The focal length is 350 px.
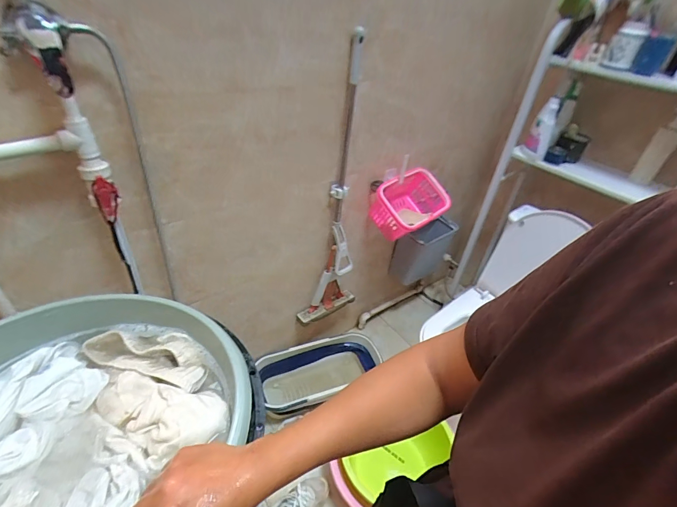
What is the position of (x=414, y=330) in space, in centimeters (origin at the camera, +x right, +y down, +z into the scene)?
(40.5, 41.1, 187.4)

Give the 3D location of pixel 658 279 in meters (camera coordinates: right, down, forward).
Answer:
(0.191, 0.016, 0.210)

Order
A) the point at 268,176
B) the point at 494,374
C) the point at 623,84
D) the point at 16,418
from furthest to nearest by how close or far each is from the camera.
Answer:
the point at 623,84 > the point at 268,176 > the point at 16,418 > the point at 494,374

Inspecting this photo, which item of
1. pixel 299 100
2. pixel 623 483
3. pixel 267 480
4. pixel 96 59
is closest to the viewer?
pixel 623 483

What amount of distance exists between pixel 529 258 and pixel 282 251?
959mm

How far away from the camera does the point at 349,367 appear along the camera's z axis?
163.3cm

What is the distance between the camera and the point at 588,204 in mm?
1607

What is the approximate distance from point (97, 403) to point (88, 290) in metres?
0.474

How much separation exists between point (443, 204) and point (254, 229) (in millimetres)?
679

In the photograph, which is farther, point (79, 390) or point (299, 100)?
point (299, 100)

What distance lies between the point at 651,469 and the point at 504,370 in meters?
0.106

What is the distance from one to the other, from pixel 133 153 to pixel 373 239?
3.062 feet

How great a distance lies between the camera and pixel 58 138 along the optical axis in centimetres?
62.1

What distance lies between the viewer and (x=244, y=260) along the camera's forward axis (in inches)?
43.09

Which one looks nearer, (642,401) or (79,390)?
(642,401)

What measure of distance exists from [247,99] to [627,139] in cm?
130.2

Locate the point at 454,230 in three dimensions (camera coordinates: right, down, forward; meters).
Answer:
(0.521, -0.104, 1.570)

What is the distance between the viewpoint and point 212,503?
0.311 m

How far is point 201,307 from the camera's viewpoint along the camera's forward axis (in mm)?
1095

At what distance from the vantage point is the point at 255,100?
0.837 m

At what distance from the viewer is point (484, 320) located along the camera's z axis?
0.338 m

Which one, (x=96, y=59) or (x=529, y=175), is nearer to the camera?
(x=96, y=59)

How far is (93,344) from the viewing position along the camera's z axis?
1.768ft
